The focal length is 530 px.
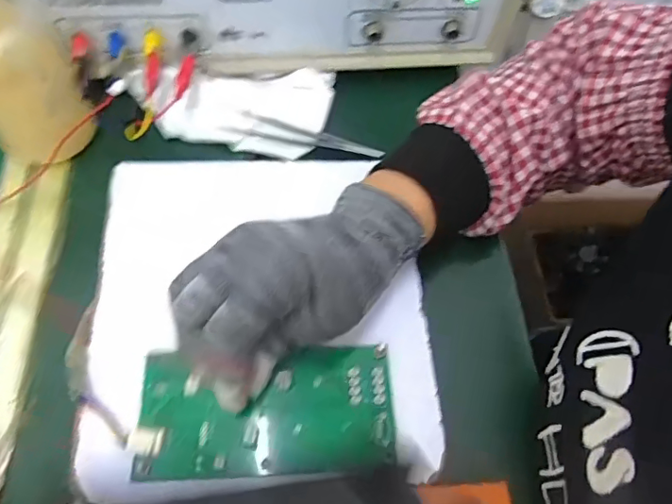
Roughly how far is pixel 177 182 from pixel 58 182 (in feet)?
0.290

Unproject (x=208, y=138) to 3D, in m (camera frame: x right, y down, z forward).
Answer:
(-0.093, -0.082, 0.384)

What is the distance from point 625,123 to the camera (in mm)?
302

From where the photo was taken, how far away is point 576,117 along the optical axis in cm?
32.6

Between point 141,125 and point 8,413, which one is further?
point 141,125

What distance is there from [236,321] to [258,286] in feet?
0.064

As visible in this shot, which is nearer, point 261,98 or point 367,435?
point 367,435

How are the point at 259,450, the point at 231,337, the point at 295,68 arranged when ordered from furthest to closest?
the point at 295,68 > the point at 259,450 > the point at 231,337

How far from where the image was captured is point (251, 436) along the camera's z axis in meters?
0.275

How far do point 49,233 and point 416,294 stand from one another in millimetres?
243

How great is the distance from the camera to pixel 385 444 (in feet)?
0.933

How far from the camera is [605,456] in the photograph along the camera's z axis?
22.8 centimetres

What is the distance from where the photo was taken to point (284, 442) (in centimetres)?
28.1

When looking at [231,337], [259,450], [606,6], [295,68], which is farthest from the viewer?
[295,68]

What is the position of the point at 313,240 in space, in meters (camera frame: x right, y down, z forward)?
(-0.011, -0.006, 0.262)

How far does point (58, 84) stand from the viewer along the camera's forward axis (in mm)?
338

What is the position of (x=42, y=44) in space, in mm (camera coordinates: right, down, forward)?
(-178, -126, 321)

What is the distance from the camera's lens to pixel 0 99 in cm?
32.6

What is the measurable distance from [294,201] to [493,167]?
133mm

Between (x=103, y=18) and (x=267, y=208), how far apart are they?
17.1 cm

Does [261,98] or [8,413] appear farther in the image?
[261,98]

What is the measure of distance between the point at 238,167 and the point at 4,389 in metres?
0.191

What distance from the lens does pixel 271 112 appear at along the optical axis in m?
0.388
